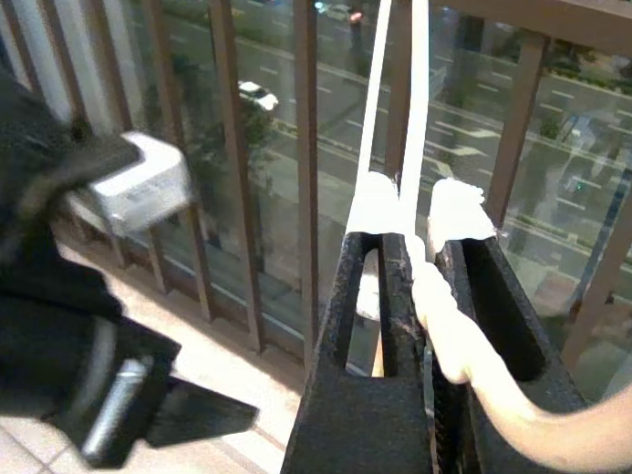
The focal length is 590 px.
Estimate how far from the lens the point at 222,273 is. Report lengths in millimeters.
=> 1152
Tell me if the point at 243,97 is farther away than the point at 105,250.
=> No
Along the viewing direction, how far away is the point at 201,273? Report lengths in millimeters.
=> 1143
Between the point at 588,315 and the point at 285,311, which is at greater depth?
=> point at 285,311
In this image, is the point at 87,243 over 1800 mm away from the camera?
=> No
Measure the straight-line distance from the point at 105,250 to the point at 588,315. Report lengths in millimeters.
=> 1083
